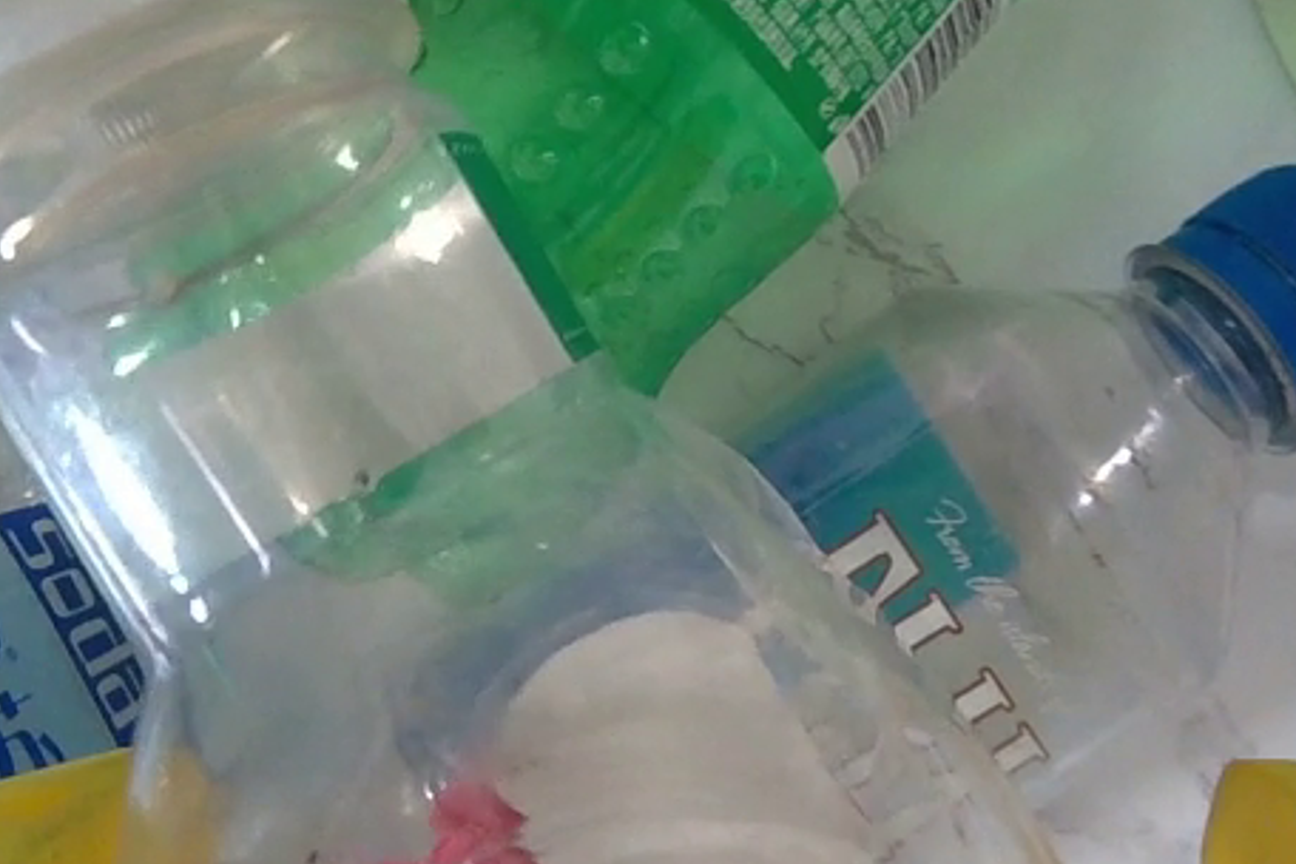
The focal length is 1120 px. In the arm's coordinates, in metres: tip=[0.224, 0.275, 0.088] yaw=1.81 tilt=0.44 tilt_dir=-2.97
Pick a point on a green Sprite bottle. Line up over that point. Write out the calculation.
Green Sprite bottle: at (703, 7)
Going straight down, the gripper lands at: (695, 625)
Offset right in the picture ≈ -0.001 m
Offset up in the picture ≈ 0.072 m
Picture right, in the arm's axes = (cos(yaw), sin(yaw)) = (cos(1.81), sin(1.81)) = (-0.237, 0.972)
Picture up, in the arm's axes = (-sin(yaw), cos(yaw)) = (-0.972, -0.237)
Move = offset right · picture right + offset up · picture up = -0.001 · (-0.237, 0.972) + 0.072 · (-0.972, -0.237) = (-0.070, -0.018) m
Goal = tip + move = (0.224, 0.275) + (-0.070, -0.018) = (0.154, 0.257) m
Distance to move = √((-0.070)² + (-0.018)²) = 0.072 m
Lined up before the move (within 0.02 m)? 0.072 ≥ 0.02, so no
